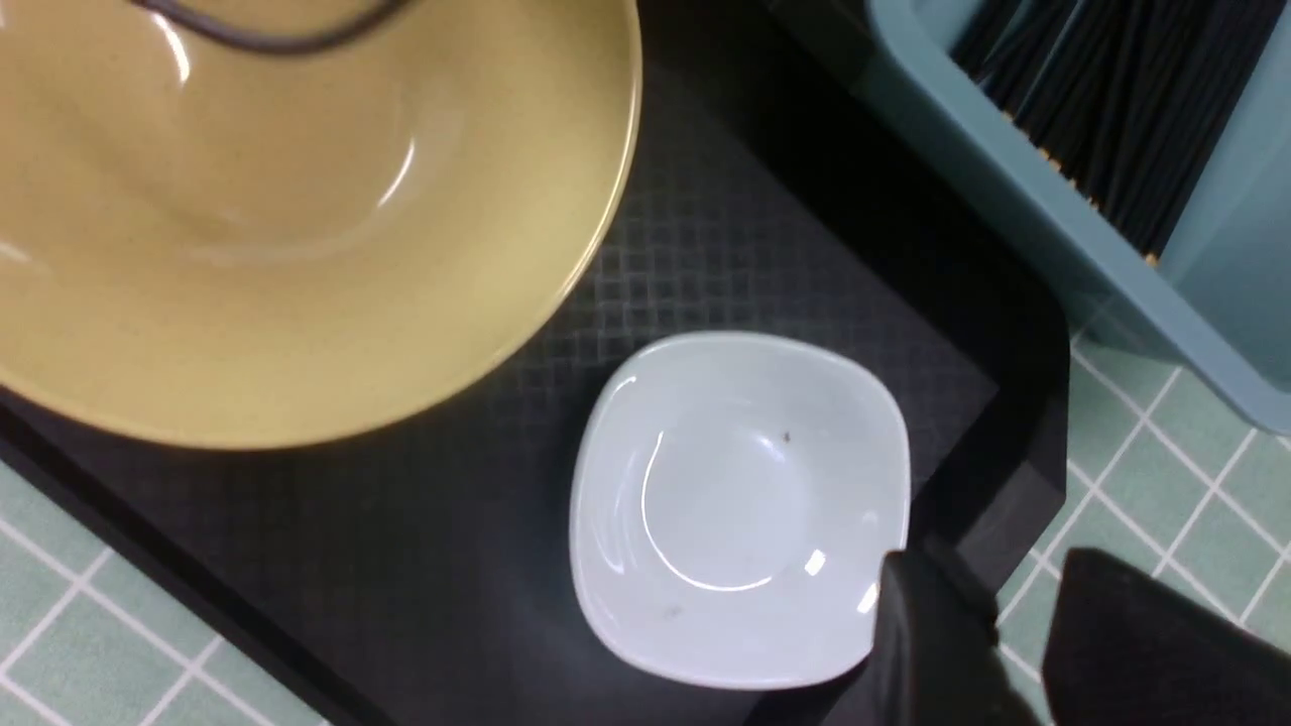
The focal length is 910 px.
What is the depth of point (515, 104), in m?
0.311
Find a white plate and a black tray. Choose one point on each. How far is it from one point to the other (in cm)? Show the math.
White plate: at (736, 504), depth ≈ 35.9 cm
Black tray: at (304, 565), depth ≈ 33.2 cm
Difference across the image ≈ 16.0 cm
Depth difference = 35.9 − 33.2 = 2.7 cm
Total distance = √(difference across the image² + depth difference²) = √(16.0² + 2.7²) = 16.2 cm
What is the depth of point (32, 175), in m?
0.290
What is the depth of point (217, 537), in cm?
32.7
